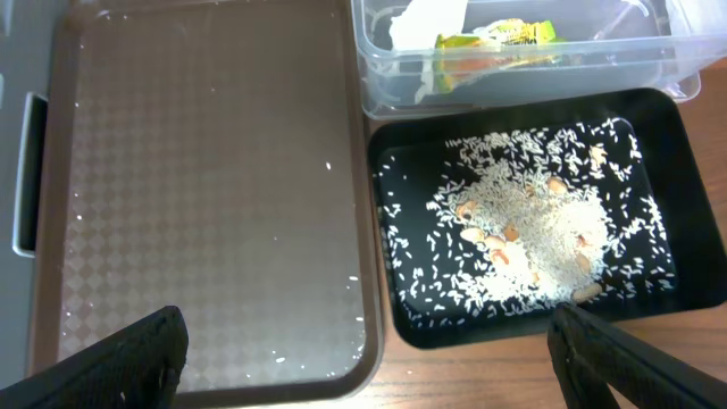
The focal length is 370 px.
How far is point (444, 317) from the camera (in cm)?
32.0
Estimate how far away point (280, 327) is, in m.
0.321
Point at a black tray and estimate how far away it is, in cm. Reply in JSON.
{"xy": [407, 141], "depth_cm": 34.6}
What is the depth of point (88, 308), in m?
0.326
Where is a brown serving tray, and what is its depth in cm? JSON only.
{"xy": [206, 214], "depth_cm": 34.1}
